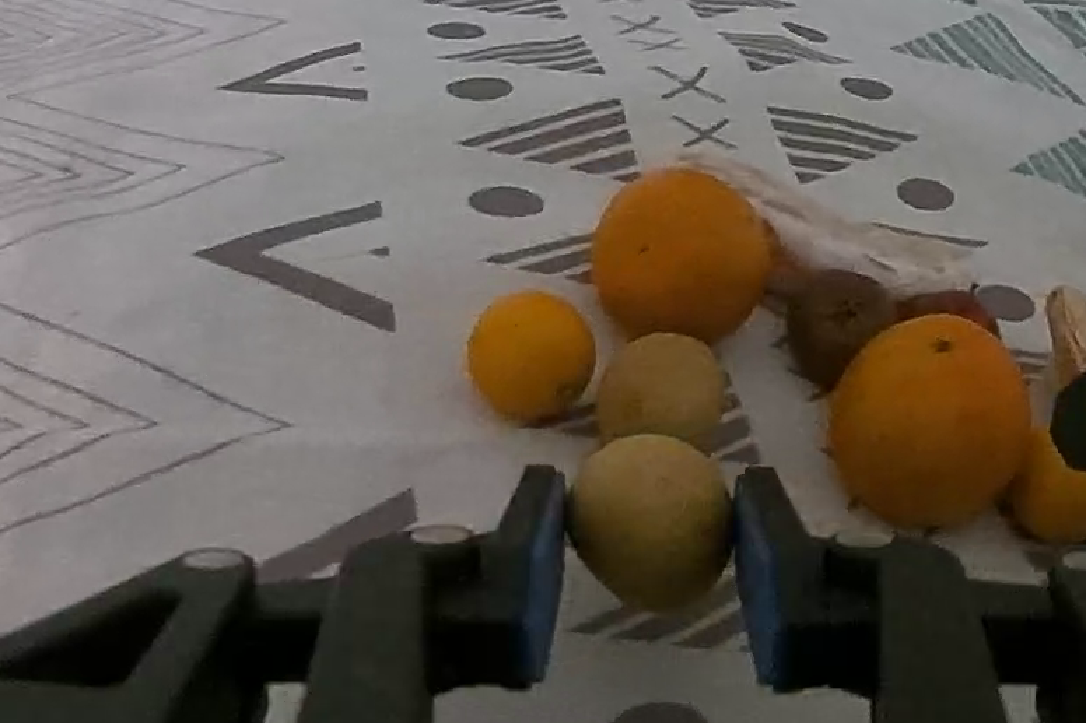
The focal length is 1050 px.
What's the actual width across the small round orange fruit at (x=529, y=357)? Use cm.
Measured across, the small round orange fruit at (x=529, y=357) comes to 2.5 cm.
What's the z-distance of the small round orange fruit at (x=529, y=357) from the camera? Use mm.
From the lens, the small round orange fruit at (x=529, y=357) is about 195 mm away.
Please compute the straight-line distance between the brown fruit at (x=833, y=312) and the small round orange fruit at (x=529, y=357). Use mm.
The straight-line distance between the brown fruit at (x=833, y=312) and the small round orange fruit at (x=529, y=357) is 69 mm.
